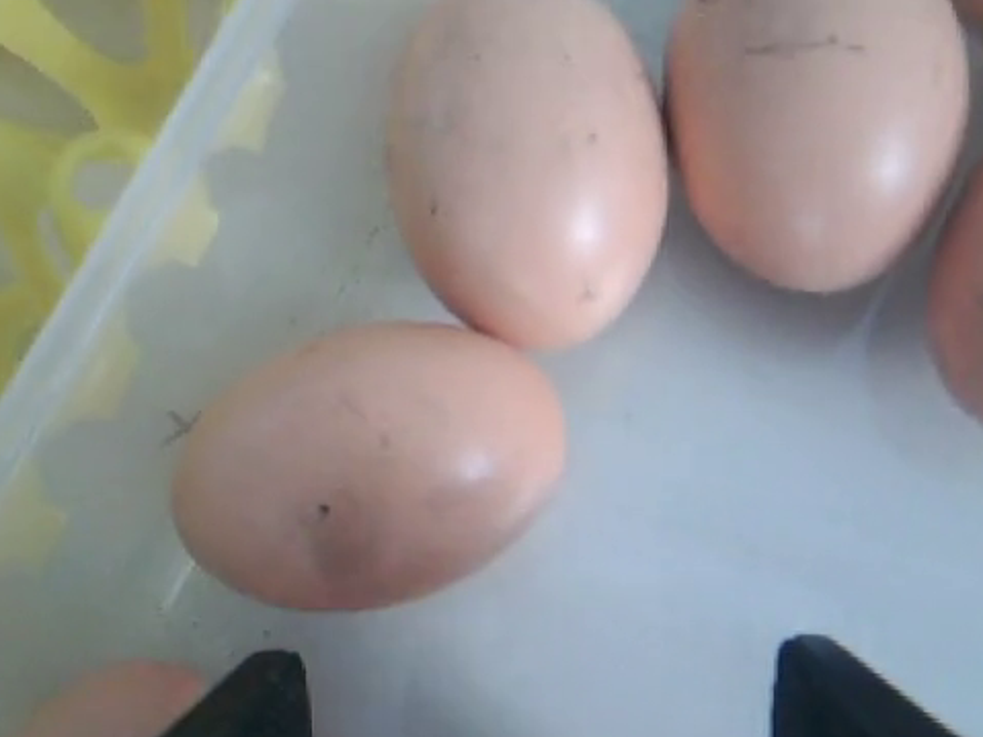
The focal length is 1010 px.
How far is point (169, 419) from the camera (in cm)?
16.5
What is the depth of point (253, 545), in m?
0.136
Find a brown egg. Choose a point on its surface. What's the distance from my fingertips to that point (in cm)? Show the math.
Where the fingertips would meet: at (539, 720), depth ≈ 12.0 cm
Brown egg: at (380, 456), depth ≈ 13.4 cm
Forward = object depth - fingertip depth = 13.4 - 12.0 = 1.4 cm
Right of the fingertips ≈ -2.1 cm
Down from the fingertips ≈ -3.1 cm
Total distance = √(forward² + right² + down²) = √(1.4² + (-2.1)² + (-3.1)²) = 4.0 cm
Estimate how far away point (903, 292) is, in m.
0.173
